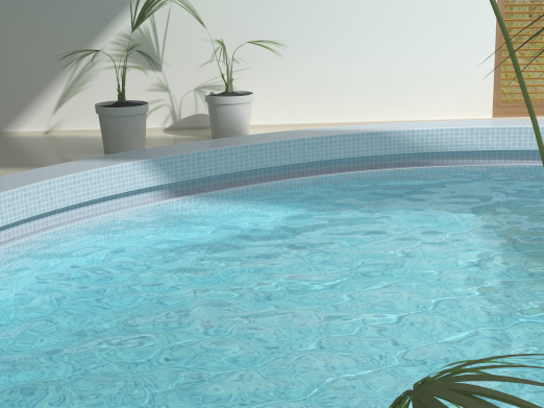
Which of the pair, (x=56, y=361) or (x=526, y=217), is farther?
(x=526, y=217)

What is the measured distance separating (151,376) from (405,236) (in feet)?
7.89

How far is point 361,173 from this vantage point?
7612 mm

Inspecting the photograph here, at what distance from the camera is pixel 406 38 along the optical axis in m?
8.30

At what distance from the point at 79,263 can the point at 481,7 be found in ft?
15.3

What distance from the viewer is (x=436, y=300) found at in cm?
467

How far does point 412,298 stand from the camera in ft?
15.4

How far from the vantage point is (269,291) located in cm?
486

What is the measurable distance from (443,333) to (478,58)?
4711mm

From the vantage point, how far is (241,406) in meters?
3.58

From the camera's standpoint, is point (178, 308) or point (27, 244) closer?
point (178, 308)

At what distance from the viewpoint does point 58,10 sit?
8014 millimetres

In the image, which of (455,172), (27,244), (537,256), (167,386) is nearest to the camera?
(167,386)

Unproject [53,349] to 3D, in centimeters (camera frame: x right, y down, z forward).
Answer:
(-98, 65, 419)

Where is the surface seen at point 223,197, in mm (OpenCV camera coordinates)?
(-357, -45, 6901)

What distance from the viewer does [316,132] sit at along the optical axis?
7624 mm

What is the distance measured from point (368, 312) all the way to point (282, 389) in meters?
0.95

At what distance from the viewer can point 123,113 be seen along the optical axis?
716cm

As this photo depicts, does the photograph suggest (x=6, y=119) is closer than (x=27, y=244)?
No

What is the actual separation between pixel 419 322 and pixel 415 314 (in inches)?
4.3

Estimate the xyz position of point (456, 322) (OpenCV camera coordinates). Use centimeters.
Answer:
(88, 57, 435)

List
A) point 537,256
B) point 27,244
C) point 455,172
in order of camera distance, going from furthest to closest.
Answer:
point 455,172 > point 27,244 > point 537,256

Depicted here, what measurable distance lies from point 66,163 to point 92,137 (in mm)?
1511
